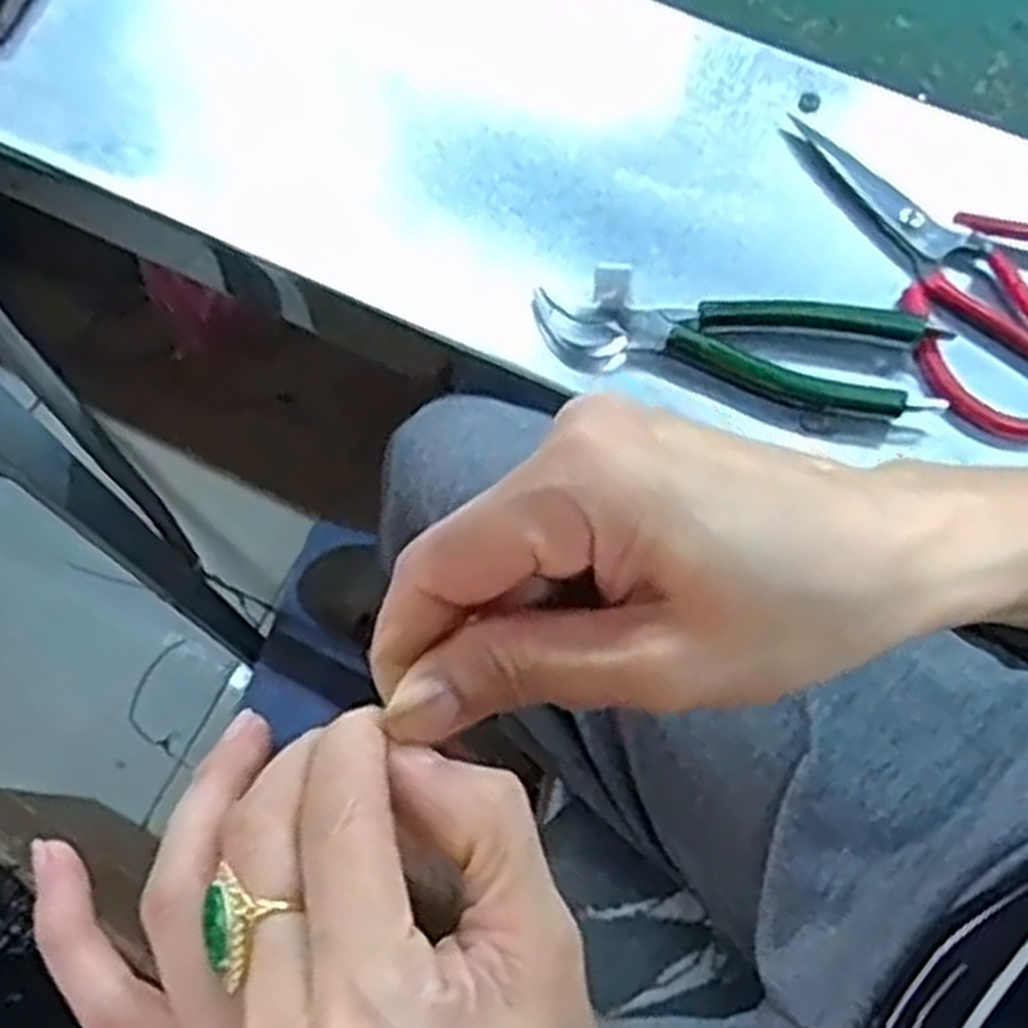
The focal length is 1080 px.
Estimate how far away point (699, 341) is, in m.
0.51
